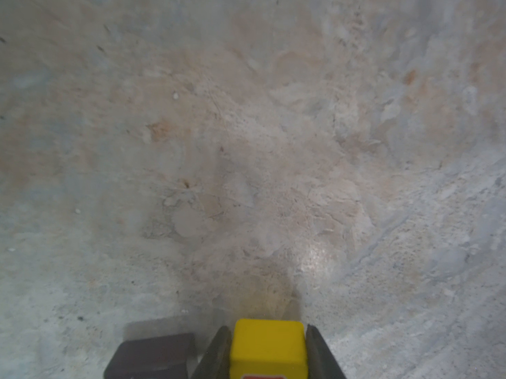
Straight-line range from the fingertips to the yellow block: 1.8 cm.
